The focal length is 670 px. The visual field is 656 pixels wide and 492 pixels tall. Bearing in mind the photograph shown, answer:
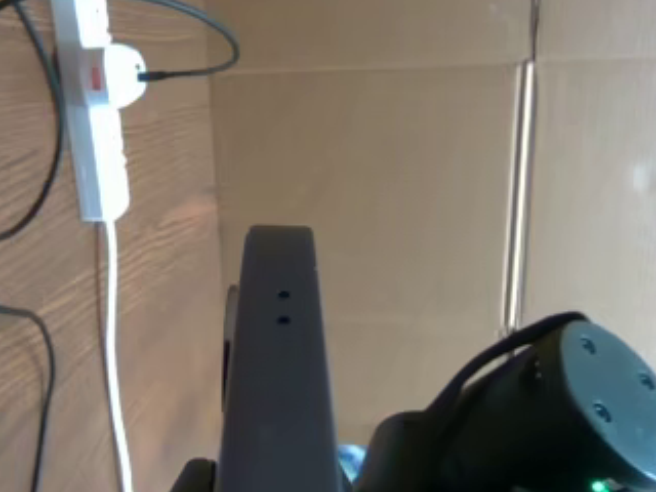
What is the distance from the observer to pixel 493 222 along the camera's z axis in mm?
984

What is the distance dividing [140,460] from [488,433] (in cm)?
58.2

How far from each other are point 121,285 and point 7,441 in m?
0.23

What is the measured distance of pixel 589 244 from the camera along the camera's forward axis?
38.49 inches

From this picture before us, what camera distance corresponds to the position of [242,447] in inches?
3.00

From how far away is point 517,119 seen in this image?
0.94 meters

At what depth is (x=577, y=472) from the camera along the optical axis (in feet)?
0.70

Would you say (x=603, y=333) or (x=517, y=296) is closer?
(x=603, y=333)

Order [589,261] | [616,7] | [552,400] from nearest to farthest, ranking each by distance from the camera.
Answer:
[552,400], [616,7], [589,261]

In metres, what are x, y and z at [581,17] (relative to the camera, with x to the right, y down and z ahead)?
(0.318, -0.291, 0.898)

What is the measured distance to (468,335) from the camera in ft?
3.40

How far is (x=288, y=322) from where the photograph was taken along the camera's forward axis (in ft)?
0.32

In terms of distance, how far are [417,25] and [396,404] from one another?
22.52 inches

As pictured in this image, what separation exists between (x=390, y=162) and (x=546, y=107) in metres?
0.21

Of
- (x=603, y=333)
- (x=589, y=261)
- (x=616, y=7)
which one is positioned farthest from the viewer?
(x=589, y=261)

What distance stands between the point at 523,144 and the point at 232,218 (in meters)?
0.43

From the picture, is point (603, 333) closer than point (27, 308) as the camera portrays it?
Yes

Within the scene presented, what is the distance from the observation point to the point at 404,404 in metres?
1.08

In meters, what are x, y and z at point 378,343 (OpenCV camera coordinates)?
(0.075, 0.152, 1.055)

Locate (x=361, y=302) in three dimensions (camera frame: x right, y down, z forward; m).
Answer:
(0.049, 0.087, 1.038)

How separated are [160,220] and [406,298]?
1.375ft

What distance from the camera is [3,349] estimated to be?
456mm

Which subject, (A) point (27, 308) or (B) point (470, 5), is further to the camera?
(B) point (470, 5)
